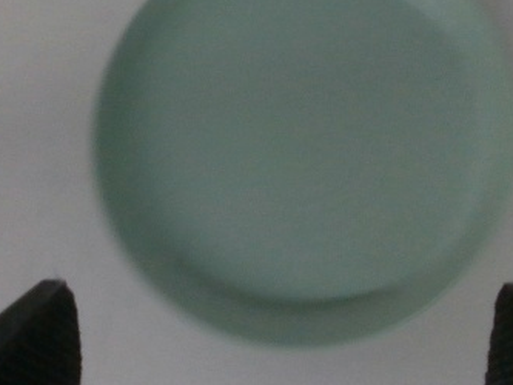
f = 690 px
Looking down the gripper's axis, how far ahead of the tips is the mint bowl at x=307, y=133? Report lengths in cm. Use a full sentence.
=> Along the tool axis, the mint bowl at x=307, y=133 sits beyond the tool tip by 20.4 centimeters.
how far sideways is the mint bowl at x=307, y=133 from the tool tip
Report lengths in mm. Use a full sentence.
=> In the left-right direction, the mint bowl at x=307, y=133 is displaced from the claw by 21 millimeters right.
